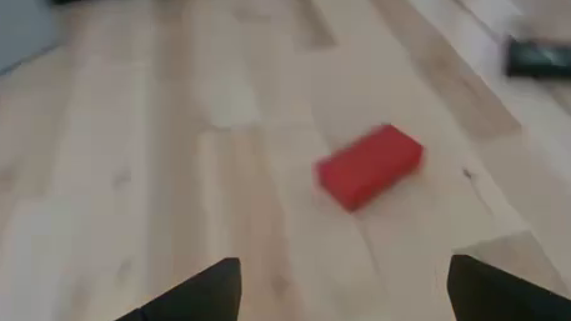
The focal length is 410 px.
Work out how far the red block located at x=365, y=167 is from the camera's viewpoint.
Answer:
~251 millimeters
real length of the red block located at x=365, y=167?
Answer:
~65 millimeters
